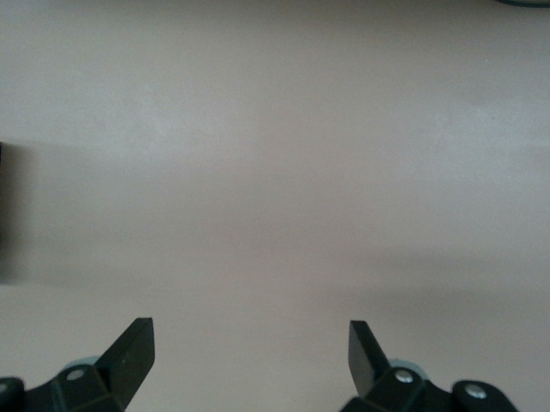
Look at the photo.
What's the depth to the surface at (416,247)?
560 mm.
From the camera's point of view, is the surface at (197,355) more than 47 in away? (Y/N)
N.
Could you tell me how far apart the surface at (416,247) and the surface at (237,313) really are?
327 mm.
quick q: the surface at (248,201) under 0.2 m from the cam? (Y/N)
N.
